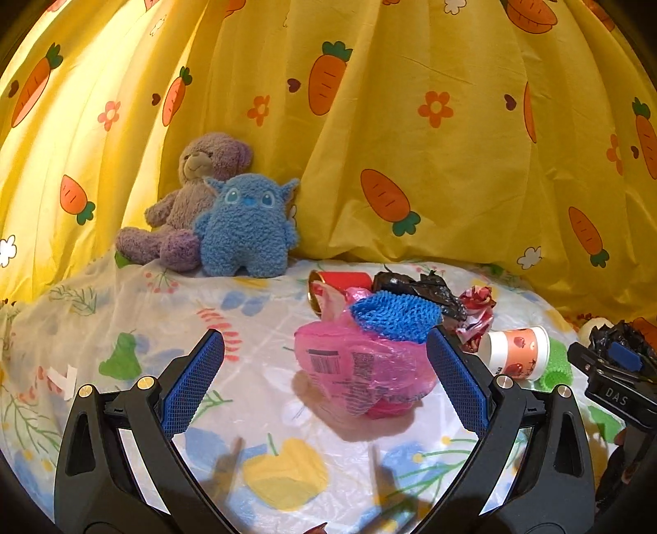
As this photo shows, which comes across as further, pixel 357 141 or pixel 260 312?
pixel 357 141

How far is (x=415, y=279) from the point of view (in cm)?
45.7

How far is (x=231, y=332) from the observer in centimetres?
29.4

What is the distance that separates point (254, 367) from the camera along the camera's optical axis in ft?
0.798

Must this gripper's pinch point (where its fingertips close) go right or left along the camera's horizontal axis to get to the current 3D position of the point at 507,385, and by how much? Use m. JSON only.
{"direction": "right", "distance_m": 0.061}

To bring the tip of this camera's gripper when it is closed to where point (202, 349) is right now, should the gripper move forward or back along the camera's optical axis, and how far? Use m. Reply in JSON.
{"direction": "back", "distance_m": 0.042}

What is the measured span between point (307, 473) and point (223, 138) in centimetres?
63.0

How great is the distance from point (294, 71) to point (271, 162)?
0.208 m

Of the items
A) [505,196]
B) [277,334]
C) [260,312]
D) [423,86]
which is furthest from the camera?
[423,86]

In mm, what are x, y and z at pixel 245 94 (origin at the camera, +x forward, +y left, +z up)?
(512, 204, 427)

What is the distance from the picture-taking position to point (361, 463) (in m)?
0.147

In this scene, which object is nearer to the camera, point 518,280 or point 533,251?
point 533,251

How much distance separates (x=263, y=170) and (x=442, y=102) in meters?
0.416

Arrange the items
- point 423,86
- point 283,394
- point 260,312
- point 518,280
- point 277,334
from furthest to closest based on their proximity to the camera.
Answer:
point 518,280 > point 423,86 > point 260,312 > point 277,334 > point 283,394

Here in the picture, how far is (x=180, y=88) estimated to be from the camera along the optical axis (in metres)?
0.460

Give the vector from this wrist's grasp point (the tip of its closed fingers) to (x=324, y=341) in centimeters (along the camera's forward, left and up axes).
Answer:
(4.0, 0.0, -2.1)

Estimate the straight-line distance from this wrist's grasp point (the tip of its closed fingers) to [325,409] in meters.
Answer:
0.123

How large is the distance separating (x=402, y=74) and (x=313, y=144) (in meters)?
0.257

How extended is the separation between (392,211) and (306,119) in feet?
0.881

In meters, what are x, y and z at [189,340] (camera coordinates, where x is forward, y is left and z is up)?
(0.261, 0.164, -0.096)

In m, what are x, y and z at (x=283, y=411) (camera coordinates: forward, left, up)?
(0.194, 0.037, -0.134)

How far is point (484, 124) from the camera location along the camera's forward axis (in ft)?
1.109

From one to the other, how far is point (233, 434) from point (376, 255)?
41.8 centimetres

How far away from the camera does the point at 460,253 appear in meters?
0.474

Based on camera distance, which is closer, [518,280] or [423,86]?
[423,86]

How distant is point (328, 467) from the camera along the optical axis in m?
0.143

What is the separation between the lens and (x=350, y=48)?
1.231 feet
